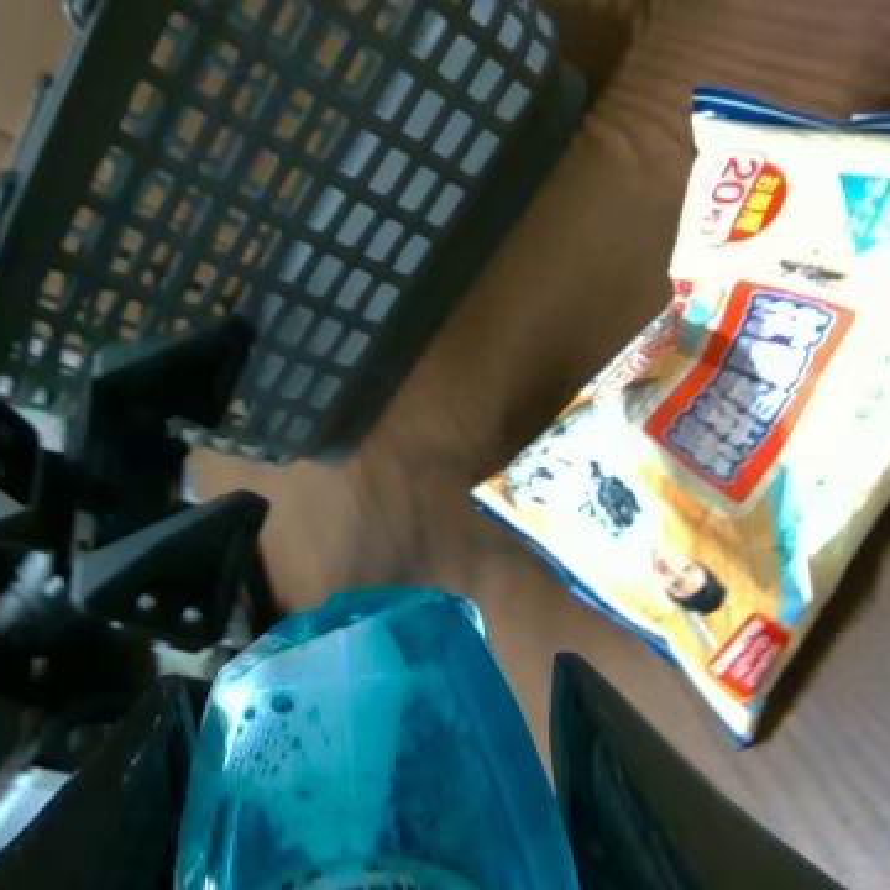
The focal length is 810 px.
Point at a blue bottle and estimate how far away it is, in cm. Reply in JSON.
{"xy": [369, 779], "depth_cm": 7.6}
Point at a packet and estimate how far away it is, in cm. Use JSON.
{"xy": [881, 231], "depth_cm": 26.0}
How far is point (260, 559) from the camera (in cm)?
64.9
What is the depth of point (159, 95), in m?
0.39
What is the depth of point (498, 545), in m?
0.42
